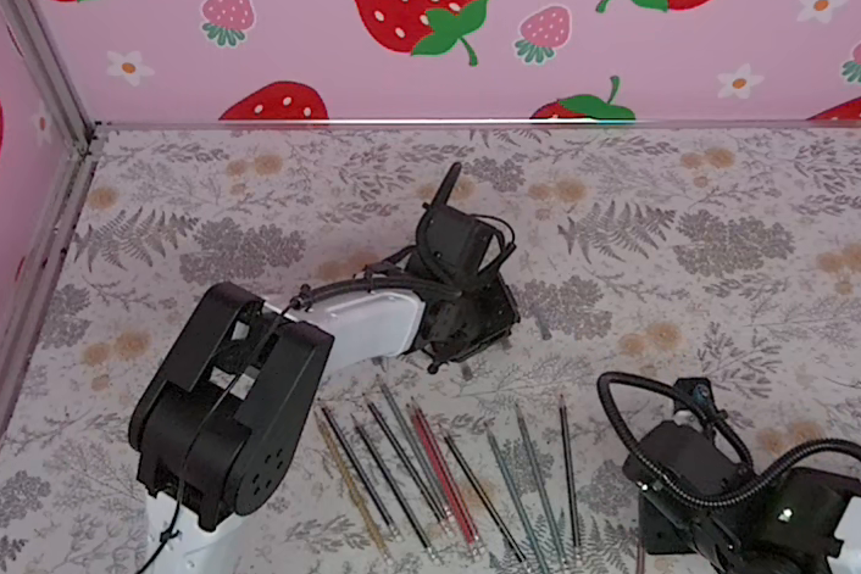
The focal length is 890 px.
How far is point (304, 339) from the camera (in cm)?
57.2
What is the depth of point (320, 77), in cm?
122.2
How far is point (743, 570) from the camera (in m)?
0.618
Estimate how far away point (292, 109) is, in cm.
125.4
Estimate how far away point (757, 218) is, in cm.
114.3
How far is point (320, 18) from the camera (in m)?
1.144
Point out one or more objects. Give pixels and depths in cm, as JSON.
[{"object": "dark blue striped pencil", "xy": [356, 424], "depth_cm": 96.2}, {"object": "blue pencil with clear cap", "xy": [433, 488], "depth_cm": 91.2}, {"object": "red striped pencil", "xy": [466, 518], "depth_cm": 88.9}, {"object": "yellow pencil", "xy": [331, 438], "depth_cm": 94.7}]
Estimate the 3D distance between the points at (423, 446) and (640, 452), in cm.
34.2
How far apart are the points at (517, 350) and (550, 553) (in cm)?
23.0
